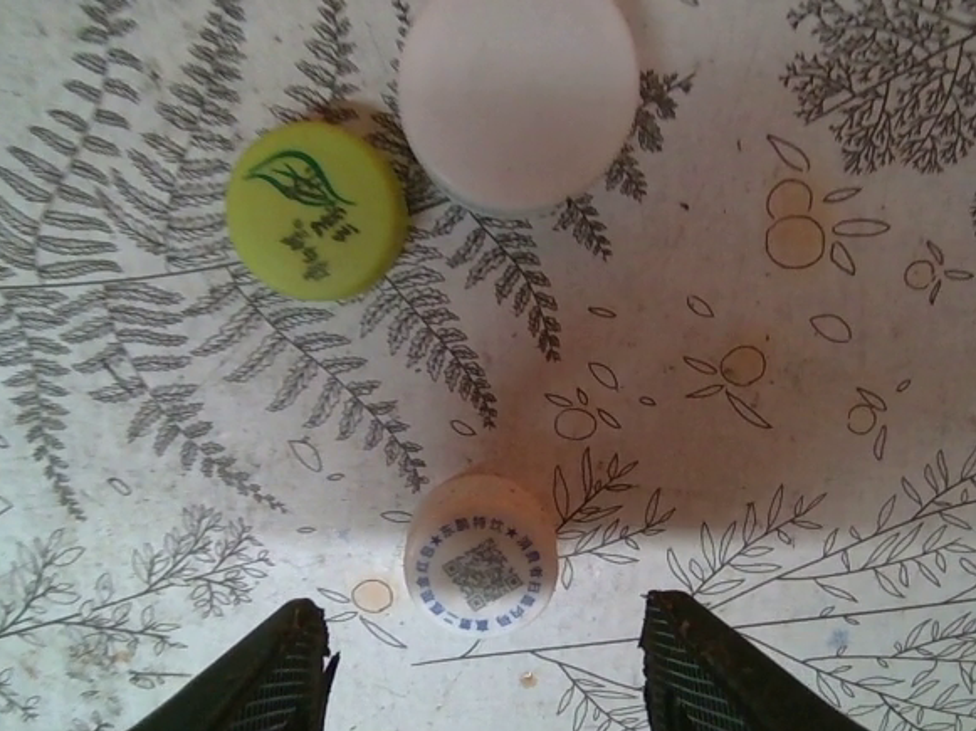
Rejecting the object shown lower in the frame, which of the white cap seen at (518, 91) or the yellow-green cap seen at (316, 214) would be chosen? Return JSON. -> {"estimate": "the white cap"}
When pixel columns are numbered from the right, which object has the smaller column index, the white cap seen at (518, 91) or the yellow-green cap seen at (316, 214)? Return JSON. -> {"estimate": "the white cap"}
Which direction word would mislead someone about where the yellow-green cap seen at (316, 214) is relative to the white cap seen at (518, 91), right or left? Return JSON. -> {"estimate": "right"}
